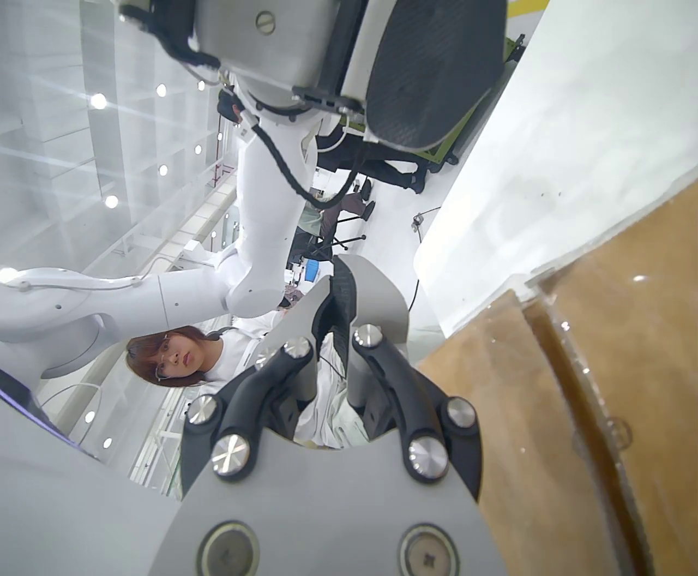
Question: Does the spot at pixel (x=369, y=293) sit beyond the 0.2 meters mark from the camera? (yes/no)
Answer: no

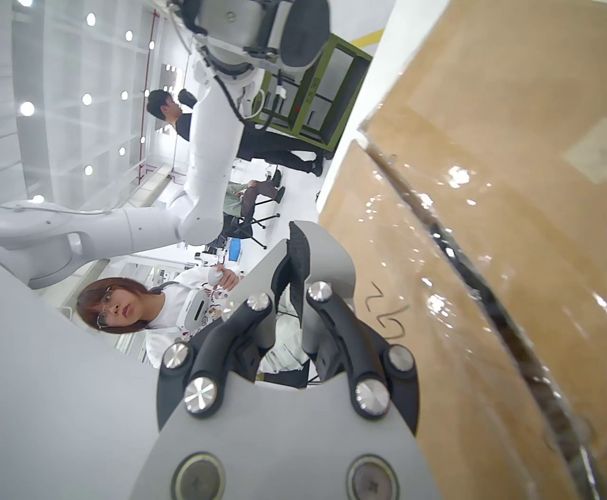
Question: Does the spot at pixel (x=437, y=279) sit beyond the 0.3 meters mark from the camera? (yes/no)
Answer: no

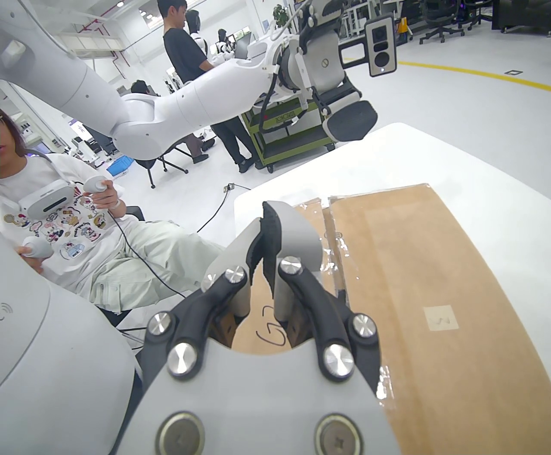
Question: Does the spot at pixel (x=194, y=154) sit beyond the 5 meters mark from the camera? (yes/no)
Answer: no

